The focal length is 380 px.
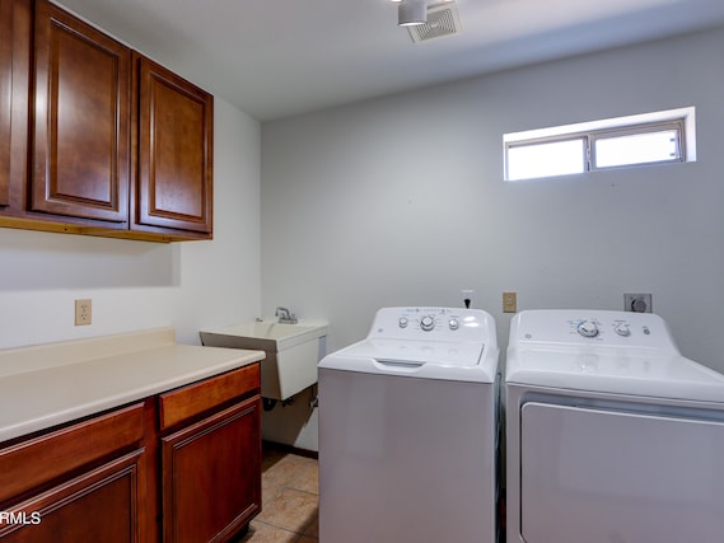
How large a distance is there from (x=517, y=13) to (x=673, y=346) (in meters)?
1.51

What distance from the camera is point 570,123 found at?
2.00m

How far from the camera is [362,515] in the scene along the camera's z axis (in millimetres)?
1471

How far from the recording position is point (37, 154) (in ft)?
4.00

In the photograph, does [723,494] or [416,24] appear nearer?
[723,494]

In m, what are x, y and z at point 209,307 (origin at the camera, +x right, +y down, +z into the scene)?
(-0.94, 0.22, 2.35)

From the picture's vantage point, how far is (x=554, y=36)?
1.81 m

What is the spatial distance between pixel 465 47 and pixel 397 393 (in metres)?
1.67

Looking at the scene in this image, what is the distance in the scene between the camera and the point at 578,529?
47.8 inches

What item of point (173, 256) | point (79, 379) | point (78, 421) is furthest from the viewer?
point (173, 256)

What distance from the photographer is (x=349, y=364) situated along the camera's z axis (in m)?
1.51

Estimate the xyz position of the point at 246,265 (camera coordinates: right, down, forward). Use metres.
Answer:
(-0.81, -0.04, 2.66)

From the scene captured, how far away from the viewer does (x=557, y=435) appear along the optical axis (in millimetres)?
1238

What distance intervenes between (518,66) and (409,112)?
63cm

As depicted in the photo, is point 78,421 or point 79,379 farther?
point 79,379

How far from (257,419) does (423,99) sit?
6.54 ft

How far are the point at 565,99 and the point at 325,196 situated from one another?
148 centimetres

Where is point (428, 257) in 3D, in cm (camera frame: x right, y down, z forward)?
(39, -8, 230)

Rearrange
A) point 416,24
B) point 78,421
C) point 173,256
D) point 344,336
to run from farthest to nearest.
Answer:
point 344,336
point 173,256
point 416,24
point 78,421

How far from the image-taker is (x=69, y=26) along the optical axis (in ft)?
4.32

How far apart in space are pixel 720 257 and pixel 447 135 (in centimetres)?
143

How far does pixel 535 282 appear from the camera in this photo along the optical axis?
6.72 ft

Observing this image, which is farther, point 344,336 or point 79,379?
point 344,336
